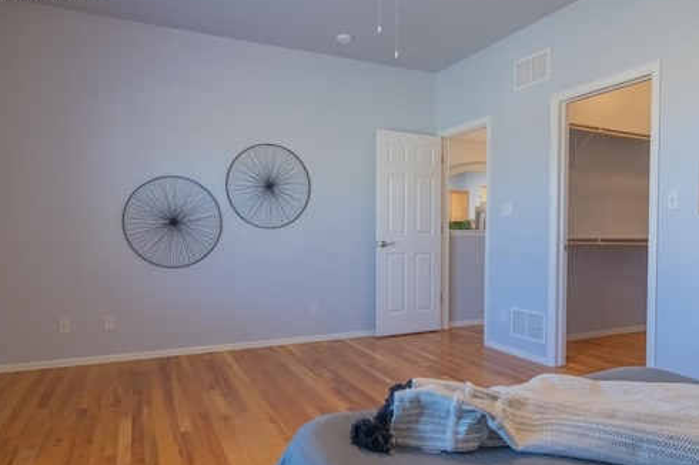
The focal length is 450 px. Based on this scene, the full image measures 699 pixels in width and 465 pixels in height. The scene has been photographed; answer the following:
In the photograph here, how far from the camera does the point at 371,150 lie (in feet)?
15.7

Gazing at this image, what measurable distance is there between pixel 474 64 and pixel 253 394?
3.59m

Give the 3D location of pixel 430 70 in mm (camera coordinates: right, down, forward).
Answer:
(889, -1755, 4925)

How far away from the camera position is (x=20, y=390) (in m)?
3.19

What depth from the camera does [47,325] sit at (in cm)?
373

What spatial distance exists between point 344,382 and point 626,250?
11.4 feet

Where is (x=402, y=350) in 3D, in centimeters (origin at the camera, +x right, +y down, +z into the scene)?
(50, 109, 410)

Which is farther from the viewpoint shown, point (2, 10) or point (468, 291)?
point (468, 291)

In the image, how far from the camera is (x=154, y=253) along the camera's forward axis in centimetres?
400

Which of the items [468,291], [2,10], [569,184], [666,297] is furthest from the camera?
[468,291]

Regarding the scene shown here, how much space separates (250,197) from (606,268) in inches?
146

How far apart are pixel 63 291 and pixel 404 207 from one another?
121 inches

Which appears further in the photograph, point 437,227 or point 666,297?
point 437,227

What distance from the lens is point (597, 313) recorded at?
4492mm

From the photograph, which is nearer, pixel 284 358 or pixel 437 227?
pixel 284 358

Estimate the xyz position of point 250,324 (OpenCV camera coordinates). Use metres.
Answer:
(-0.91, 0.87, 4.29)

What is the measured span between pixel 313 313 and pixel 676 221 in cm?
315

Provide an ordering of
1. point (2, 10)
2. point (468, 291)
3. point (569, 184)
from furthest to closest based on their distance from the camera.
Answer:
point (468, 291)
point (569, 184)
point (2, 10)

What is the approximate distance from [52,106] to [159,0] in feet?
3.88

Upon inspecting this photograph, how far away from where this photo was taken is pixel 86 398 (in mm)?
3000

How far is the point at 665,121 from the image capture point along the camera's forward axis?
8.99 ft

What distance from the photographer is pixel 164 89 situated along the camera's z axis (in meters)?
4.06

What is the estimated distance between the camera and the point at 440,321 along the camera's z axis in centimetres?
490
